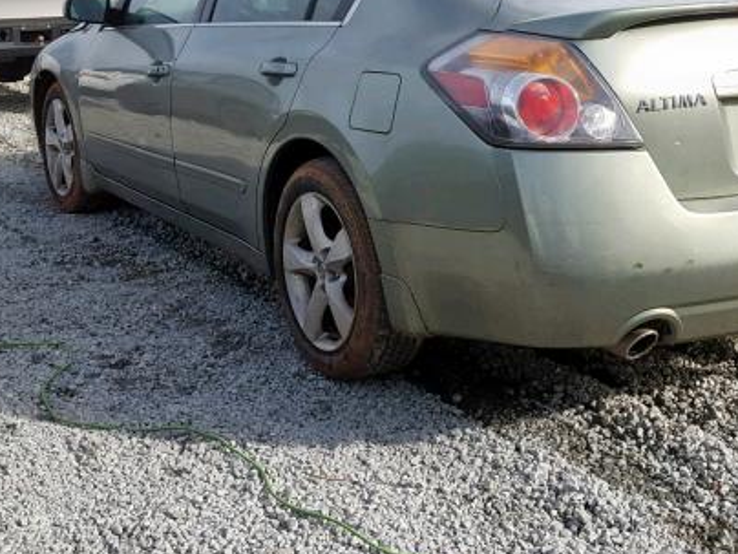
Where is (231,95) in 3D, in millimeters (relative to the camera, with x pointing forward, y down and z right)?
(4166, -631, -480)

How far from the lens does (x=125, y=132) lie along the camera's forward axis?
5.23m

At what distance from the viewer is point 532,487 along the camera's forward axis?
10.1ft

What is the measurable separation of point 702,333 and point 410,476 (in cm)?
87

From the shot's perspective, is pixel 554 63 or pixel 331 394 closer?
pixel 554 63

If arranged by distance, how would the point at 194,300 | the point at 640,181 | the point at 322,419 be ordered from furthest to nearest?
the point at 194,300, the point at 322,419, the point at 640,181

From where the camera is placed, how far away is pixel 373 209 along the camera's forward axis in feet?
11.1

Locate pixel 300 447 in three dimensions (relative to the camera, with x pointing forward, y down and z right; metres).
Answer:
(3.39, 0.48, -0.19)

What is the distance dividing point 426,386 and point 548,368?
0.41 meters

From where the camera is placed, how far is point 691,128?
3.05m

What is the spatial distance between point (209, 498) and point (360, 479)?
0.39 metres

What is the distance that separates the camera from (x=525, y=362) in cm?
390

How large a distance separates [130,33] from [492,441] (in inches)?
110

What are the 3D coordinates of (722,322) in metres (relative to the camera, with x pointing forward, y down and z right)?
(3.14, 0.12, 0.94)

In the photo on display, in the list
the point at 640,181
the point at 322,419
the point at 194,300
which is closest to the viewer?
the point at 640,181

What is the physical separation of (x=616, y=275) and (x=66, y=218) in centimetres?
389

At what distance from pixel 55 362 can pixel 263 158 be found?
38.9 inches

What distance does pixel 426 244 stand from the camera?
3.23m

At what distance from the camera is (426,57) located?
3.23 m

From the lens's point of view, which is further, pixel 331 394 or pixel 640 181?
pixel 331 394

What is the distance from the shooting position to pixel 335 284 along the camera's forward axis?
3710 millimetres

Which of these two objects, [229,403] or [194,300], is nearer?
[229,403]

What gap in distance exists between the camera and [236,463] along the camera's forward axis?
3.30 metres
